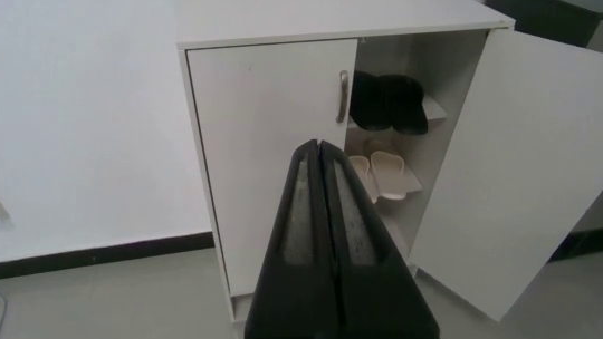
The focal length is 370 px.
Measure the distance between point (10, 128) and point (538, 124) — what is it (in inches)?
38.55

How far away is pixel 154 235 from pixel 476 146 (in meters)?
0.84

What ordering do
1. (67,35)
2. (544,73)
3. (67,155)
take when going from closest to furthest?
(544,73) → (67,35) → (67,155)

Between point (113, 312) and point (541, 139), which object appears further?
point (113, 312)

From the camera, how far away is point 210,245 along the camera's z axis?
3.534 ft

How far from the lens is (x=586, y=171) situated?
1.906 ft

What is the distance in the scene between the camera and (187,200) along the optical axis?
96.1 cm

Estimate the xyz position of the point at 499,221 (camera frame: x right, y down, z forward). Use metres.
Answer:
(0.377, 0.099, 0.714)

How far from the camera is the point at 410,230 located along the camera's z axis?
0.90 meters

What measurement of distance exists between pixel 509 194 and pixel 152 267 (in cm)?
90.4

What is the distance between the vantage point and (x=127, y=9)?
0.65m

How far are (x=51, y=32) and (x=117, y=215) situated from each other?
476mm

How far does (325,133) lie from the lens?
1.915ft

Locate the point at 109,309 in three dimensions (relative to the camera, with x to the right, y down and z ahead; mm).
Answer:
(-499, 364, 936)

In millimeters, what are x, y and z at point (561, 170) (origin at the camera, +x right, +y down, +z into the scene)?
(416, 1, 602)

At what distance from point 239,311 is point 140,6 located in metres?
0.71

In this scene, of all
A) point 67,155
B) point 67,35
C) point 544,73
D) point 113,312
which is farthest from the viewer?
point 113,312

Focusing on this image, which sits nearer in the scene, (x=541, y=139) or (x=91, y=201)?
(x=541, y=139)

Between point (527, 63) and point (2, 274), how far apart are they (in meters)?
1.30

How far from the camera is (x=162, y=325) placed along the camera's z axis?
914 millimetres

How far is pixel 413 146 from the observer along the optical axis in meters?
0.86

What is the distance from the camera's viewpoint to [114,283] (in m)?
0.99

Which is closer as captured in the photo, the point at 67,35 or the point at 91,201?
the point at 67,35
